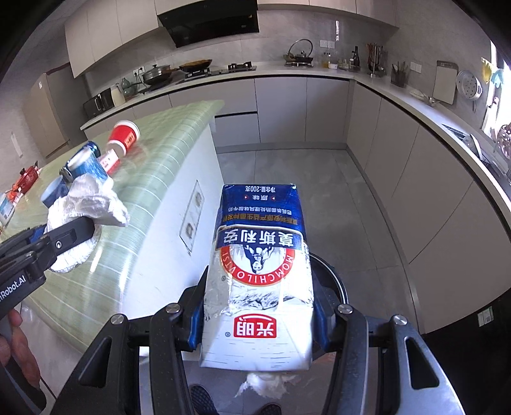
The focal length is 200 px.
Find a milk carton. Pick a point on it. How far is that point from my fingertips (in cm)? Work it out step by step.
Where the fingertips would meet: pixel (258, 274), depth ~ 12.9 cm
Milk carton: pixel (258, 297), depth ~ 7.8 cm
Ahead = object depth - fingertip depth = 7.8 - 12.9 = -5.1 cm
Right of the fingertips ~ -0.1 cm
Down from the fingertips ~ -0.4 cm
Distance = sqrt(ahead**2 + right**2 + down**2) = sqrt((-5.1)**2 + (-0.1)**2 + (-0.4)**2) = 5.1 cm
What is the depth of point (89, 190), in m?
0.100
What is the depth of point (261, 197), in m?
0.106
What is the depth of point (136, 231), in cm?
22.4
